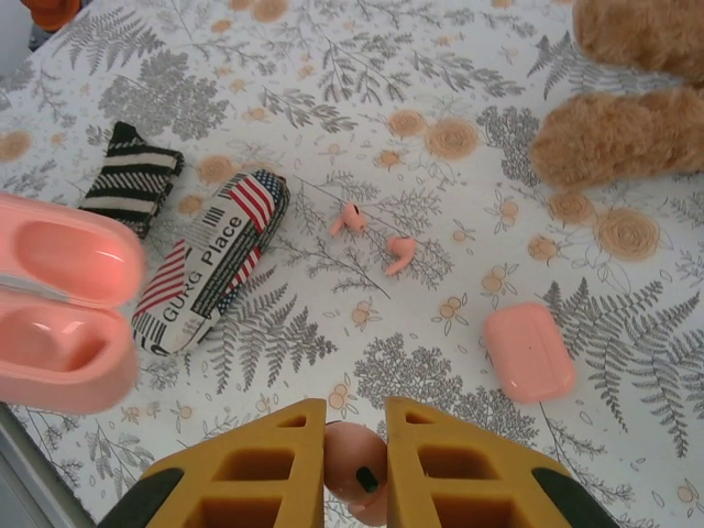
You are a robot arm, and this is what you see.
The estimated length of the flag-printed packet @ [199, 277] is 15.8 centimetres.
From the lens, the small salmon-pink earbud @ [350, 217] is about 33.0 centimetres away.
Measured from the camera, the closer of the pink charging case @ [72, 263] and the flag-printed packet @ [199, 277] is the pink charging case.
